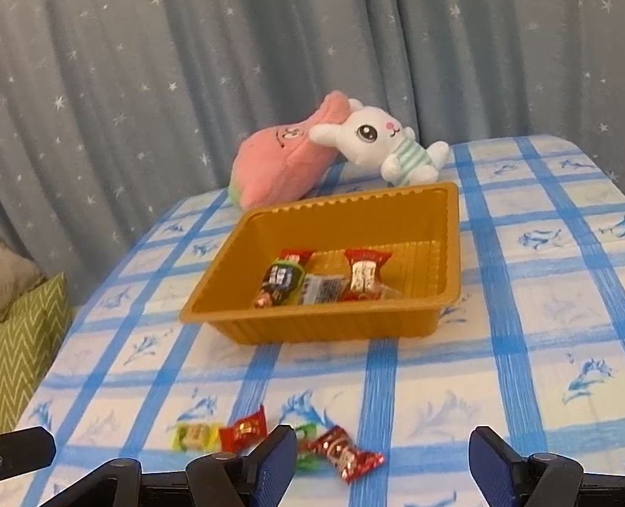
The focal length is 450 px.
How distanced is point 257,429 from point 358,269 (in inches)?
7.65

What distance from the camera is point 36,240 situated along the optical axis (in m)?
1.184

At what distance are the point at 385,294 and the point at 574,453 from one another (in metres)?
0.247

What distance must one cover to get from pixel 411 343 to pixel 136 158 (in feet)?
2.803

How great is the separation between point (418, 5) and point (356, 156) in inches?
14.75

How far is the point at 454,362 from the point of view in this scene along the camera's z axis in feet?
1.241

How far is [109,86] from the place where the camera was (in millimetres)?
931

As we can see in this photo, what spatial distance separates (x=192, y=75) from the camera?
907 millimetres

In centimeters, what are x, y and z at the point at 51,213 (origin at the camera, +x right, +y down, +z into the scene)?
(-74.4, -13.9, 116.3)

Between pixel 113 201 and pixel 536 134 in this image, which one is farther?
pixel 113 201

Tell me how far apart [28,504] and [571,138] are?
1081 mm

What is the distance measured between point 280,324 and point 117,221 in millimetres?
836

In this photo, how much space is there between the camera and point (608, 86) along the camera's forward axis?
74.5 centimetres

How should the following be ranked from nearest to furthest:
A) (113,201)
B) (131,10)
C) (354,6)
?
1. (354,6)
2. (131,10)
3. (113,201)

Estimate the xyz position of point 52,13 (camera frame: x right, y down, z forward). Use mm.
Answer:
(-622, -578, 846)

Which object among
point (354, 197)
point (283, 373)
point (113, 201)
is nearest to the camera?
point (283, 373)

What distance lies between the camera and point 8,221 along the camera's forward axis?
1191mm

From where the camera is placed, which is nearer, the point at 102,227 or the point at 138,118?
the point at 138,118

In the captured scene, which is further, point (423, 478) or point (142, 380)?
point (142, 380)

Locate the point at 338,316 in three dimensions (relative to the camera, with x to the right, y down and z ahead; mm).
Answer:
(23, 57, 412)

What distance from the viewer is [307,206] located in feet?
1.892

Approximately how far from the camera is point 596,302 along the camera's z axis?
38.3 centimetres

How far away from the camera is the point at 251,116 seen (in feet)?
3.125
